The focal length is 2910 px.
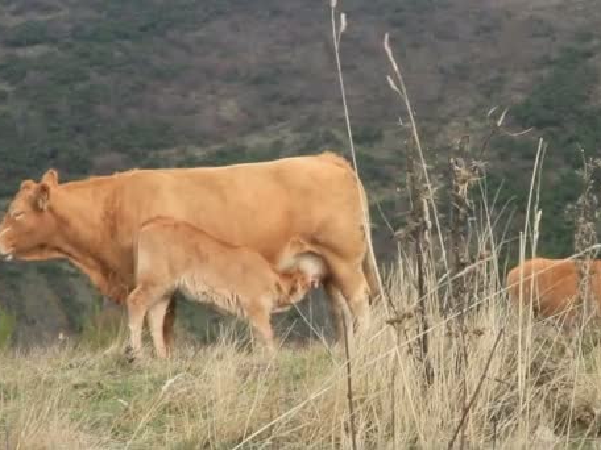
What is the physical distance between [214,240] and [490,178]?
57056 mm

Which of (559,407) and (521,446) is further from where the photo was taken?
(559,407)

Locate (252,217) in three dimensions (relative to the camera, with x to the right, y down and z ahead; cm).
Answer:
(-37, -6, 2230)

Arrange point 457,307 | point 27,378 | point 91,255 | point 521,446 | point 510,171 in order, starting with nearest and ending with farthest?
point 521,446 < point 457,307 < point 27,378 < point 91,255 < point 510,171

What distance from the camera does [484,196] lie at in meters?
10.7

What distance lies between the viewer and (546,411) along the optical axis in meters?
10.5

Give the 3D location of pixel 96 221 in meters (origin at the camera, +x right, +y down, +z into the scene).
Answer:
(-1.56, -0.03, 22.22)

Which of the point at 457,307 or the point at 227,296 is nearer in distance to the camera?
the point at 457,307

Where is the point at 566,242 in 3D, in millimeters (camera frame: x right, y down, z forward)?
(4807, 322, 52625)

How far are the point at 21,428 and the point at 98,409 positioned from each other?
1.57 m

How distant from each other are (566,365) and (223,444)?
5.71ft

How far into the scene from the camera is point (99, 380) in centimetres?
1261

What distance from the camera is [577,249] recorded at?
1130cm

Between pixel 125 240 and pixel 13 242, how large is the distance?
1.32m

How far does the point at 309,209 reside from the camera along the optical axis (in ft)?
75.2

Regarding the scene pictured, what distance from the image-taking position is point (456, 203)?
959 cm

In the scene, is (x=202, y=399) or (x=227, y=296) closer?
(x=202, y=399)

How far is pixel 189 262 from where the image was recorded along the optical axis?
1937cm

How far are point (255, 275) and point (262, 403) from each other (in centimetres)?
898

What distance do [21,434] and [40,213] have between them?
13.3 m

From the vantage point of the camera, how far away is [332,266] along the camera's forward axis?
23.0 m

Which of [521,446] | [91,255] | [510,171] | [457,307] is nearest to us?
[521,446]

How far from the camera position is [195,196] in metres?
21.9
